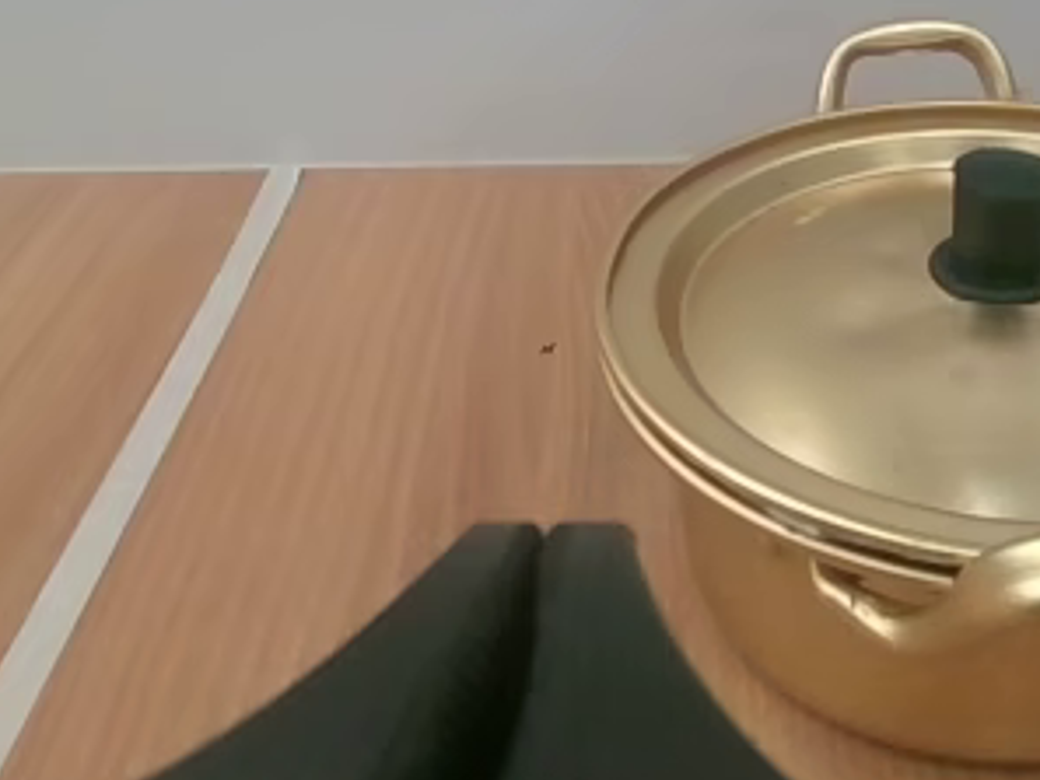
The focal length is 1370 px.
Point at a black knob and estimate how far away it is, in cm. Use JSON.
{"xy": [992, 260], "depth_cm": 27.4}
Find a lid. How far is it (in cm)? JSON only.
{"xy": [943, 330], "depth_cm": 26.9}
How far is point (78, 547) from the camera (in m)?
0.325
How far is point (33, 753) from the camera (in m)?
0.272
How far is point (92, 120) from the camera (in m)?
0.493
